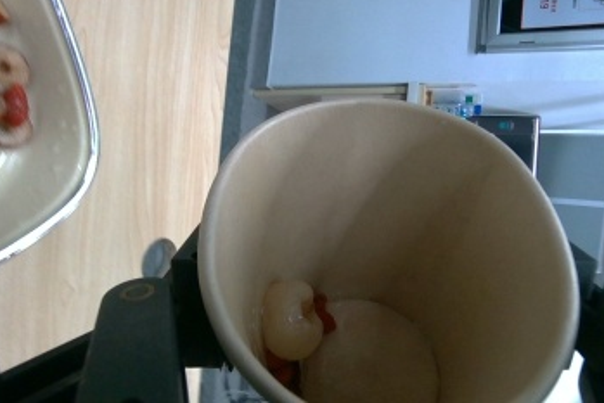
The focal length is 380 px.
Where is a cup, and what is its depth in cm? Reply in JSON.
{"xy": [397, 203], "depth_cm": 12.5}
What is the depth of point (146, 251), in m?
0.366
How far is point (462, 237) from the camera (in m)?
0.107
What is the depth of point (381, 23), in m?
1.449
